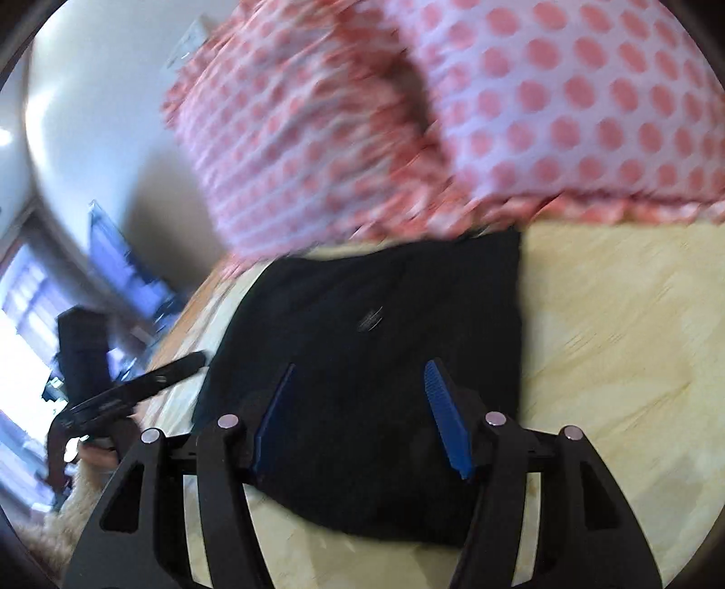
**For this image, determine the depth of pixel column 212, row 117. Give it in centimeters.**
About 35.9 cm from the camera.

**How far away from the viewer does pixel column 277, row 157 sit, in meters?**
Looks like 0.358 m.

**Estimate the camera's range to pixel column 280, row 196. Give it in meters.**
Close to 0.396 m.

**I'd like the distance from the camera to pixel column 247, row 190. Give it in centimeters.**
It's 41.8 cm away.

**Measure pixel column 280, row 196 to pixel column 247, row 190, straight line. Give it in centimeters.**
Approximately 7.5 cm.

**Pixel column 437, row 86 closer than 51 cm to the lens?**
Yes

